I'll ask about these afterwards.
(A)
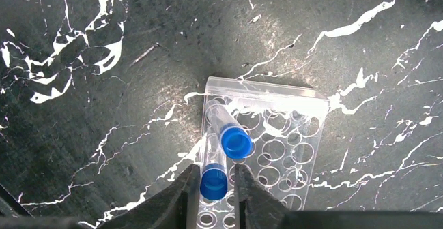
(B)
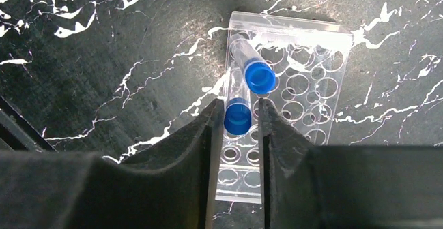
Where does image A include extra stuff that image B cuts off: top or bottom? Top
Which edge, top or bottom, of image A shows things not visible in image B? Top
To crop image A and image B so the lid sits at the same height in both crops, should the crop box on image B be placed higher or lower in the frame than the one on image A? Higher
